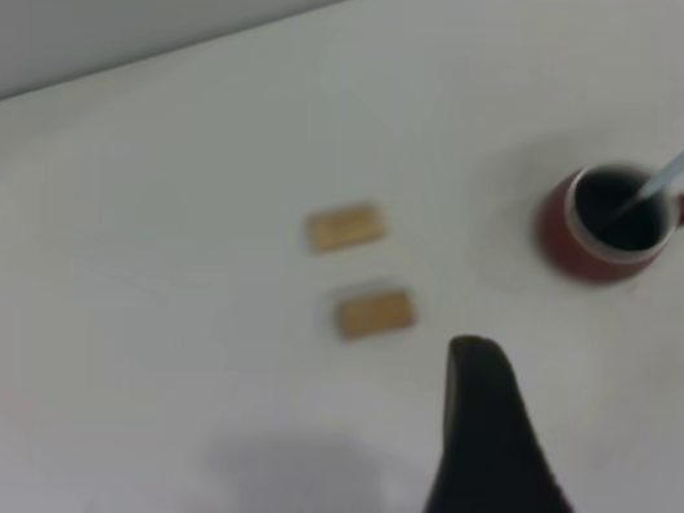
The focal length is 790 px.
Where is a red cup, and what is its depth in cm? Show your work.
Position in the image: (597, 245)
Edges: (575, 172), (655, 258)
Span in the image = √((655 - 575)² + (258 - 172)²) = 117 px
Physical span ≈ 8.7 cm
Distance = focal length × physical span / span in the image = 790 × 8.7 / 117 = 58.7 cm
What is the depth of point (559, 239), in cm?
64.2
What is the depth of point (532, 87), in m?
0.73
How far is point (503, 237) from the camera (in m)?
0.69
